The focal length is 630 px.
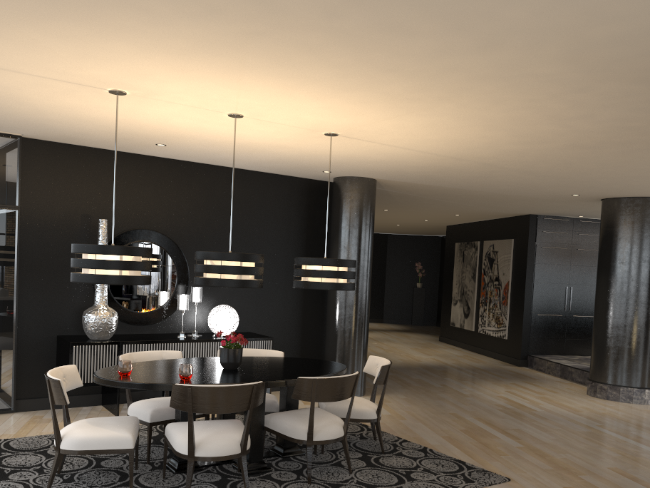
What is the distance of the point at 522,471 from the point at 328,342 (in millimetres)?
3322

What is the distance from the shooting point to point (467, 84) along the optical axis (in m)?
3.88

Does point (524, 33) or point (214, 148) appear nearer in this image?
point (524, 33)

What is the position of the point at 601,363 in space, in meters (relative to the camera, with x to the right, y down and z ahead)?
(3.78, 1.63, 8.50)

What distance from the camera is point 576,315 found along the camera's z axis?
1139 centimetres

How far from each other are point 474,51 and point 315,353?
5575mm

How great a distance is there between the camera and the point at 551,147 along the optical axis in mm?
5546

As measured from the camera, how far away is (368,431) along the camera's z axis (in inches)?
239

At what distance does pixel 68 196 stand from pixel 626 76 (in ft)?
17.2

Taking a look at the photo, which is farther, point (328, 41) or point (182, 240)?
point (182, 240)

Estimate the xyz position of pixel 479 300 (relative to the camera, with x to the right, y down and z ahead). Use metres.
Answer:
(3.19, 1.17, 12.94)

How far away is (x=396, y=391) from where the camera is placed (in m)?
8.28

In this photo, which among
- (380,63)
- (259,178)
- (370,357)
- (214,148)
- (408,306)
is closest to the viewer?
(380,63)

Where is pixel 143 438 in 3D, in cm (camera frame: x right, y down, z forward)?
(-160, 171, 542)

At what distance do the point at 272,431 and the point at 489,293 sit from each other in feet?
28.0

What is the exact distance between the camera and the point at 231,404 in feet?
13.3

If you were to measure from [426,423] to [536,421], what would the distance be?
4.39ft

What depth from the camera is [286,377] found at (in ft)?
15.2

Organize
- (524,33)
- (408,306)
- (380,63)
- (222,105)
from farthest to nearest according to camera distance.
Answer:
(408,306)
(222,105)
(380,63)
(524,33)

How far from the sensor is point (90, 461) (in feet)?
15.5

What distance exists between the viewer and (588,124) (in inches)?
185

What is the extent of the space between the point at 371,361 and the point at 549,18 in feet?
11.9

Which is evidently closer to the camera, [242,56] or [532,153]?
[242,56]
